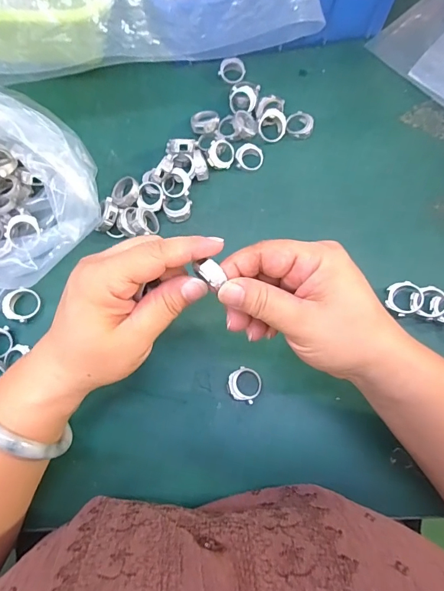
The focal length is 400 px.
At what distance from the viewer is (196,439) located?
308mm

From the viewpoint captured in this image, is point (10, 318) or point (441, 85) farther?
point (441, 85)

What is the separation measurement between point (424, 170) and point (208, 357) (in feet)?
0.868

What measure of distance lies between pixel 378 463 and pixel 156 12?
1.339ft

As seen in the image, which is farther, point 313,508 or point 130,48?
point 130,48

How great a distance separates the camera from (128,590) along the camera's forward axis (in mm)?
178

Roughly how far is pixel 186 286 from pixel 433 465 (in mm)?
191

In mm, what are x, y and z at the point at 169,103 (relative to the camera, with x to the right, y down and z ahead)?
(-53, -192, 396)

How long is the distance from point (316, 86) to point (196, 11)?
13.7 centimetres

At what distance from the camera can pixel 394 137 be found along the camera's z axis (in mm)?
381

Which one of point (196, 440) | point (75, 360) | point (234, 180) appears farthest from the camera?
point (234, 180)

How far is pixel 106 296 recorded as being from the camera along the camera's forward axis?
214 millimetres

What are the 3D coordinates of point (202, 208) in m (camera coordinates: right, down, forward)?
(-0.018, -0.080, 0.363)

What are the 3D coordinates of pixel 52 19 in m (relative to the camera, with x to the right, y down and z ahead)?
(-0.140, -0.227, 0.326)

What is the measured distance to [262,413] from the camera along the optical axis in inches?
12.34

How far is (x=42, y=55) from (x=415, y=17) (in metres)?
0.375

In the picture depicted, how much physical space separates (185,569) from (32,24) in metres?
0.400

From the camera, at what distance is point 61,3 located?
0.332 m

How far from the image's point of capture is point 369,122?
38.6cm

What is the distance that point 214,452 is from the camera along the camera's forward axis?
1.001ft

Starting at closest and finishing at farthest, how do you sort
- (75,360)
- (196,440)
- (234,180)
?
1. (75,360)
2. (196,440)
3. (234,180)

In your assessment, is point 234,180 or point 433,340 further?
point 234,180

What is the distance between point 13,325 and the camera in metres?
0.329
